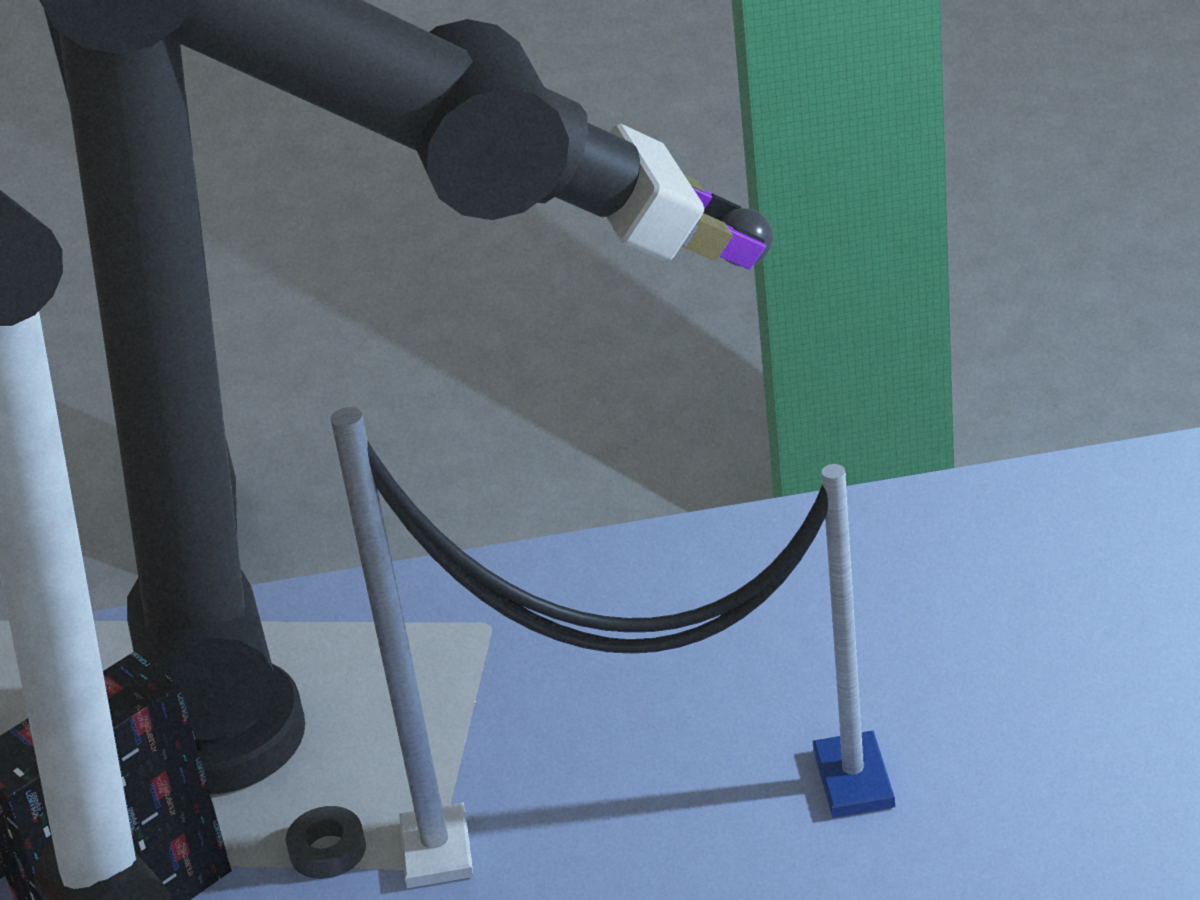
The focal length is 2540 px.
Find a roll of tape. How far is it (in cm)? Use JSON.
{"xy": [329, 856], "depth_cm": 202.1}
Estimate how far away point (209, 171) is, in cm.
457.6
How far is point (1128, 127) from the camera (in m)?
4.358
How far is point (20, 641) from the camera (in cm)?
163.8
